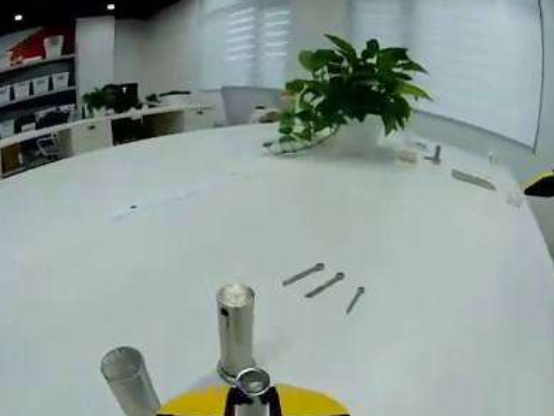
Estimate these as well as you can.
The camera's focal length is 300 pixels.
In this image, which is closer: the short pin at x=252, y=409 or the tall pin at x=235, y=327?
the short pin

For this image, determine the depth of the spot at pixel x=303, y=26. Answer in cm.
274.8 cm

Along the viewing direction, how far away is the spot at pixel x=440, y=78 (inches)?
79.4 in

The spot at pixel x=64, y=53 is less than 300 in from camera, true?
yes

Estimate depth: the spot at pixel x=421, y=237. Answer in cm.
38.4 cm

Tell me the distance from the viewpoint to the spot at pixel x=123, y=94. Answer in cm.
326.7 cm

